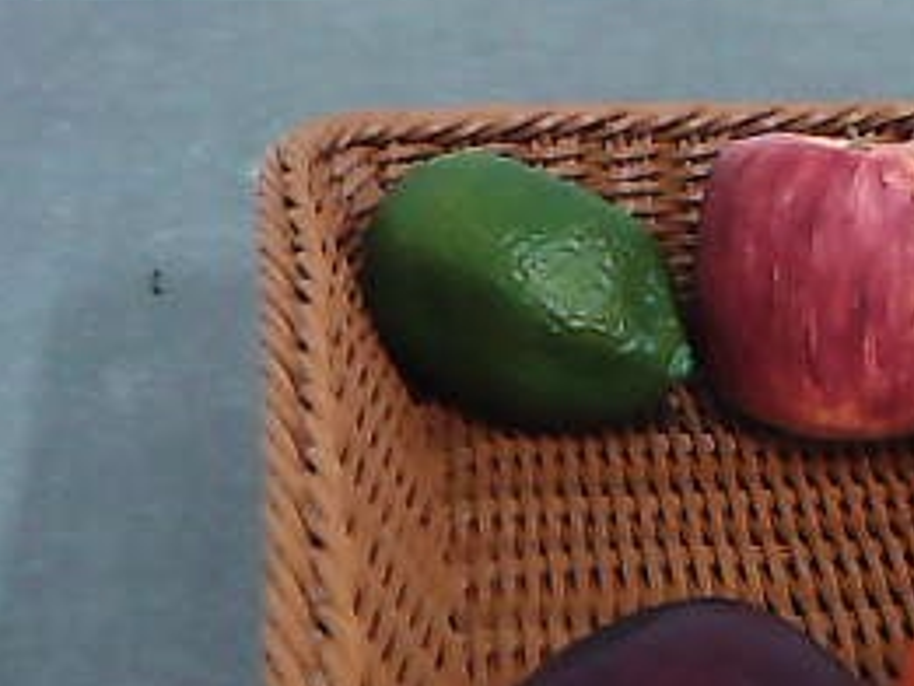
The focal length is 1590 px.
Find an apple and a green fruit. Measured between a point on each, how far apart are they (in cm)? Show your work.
Apple: at (852, 253), depth ~ 33.7 cm
Green fruit: at (516, 295), depth ~ 35.1 cm
Difference in the image plane ~ 7.2 cm
Depth difference = 35.1 - 33.7 = 1.4 cm
Distance = sqrt(difference in the image plane**2 + depth difference**2) = sqrt(7.2**2 + 1.4**2) = 7.3 cm
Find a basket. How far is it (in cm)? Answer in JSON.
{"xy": [439, 544], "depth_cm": 33.4}
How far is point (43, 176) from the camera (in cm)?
52.8
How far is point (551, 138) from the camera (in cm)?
41.3
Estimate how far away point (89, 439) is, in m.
0.392
